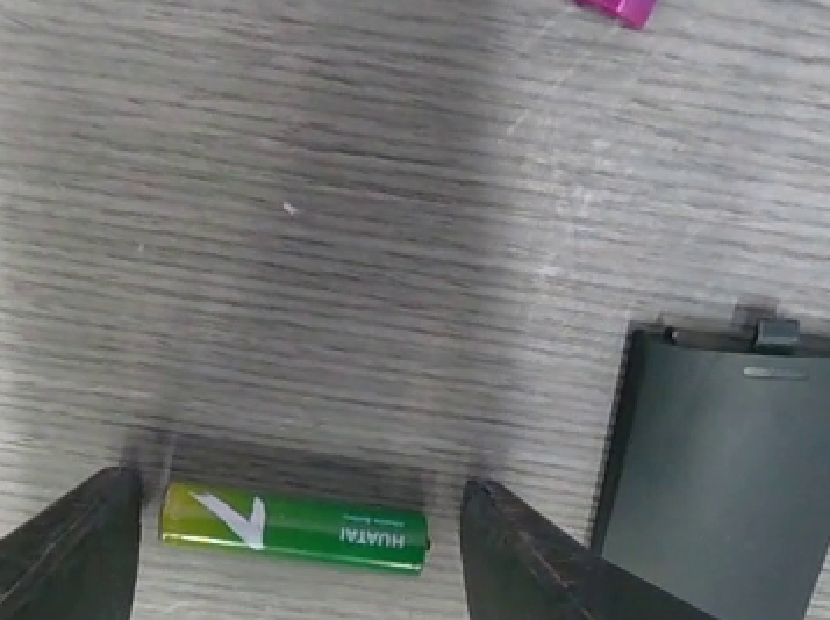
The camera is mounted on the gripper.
longest dimension the green battery at (x=201, y=516)
Use cm. Tell me briefly.
Best guess, 4.2 cm.
How far is the green battery at (x=201, y=516) from me, looking through this camera? Use cm. Tell me briefly.
Looks like 14.2 cm.
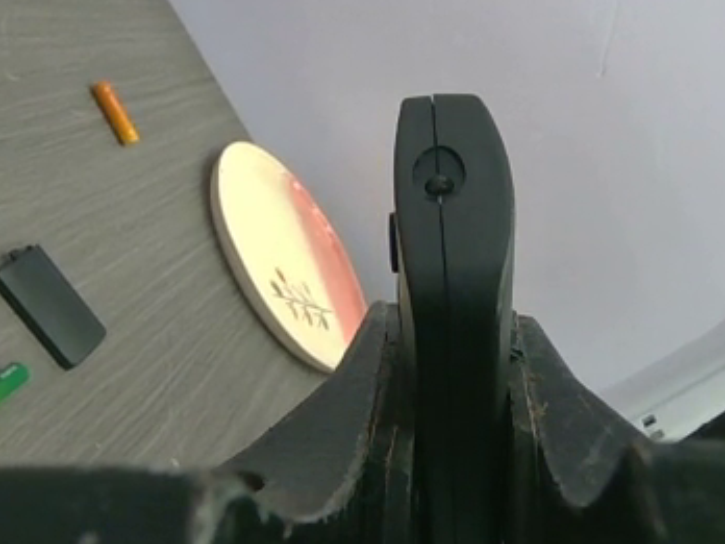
longest dimension the dark grey battery at (x=30, y=280)
Use cm. Tell me briefly.
Best guess, 5.9 cm.
How far is the dark grey battery at (x=30, y=280) from me, looking through this camera? Use cm. Tell me briefly.
Looks like 38.0 cm.
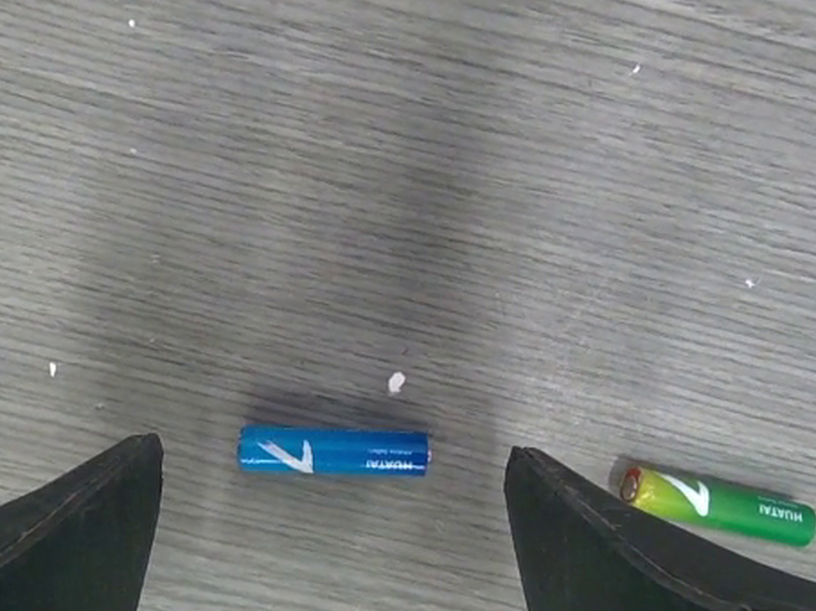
longest dimension the blue battery at (x=266, y=448)
Use cm. Tell me briefly.
Best guess, 4.2 cm.
How far is the blue battery at (x=266, y=448) from me, looking through this camera? Use cm. Tell me briefly.
Looks like 15.6 cm.
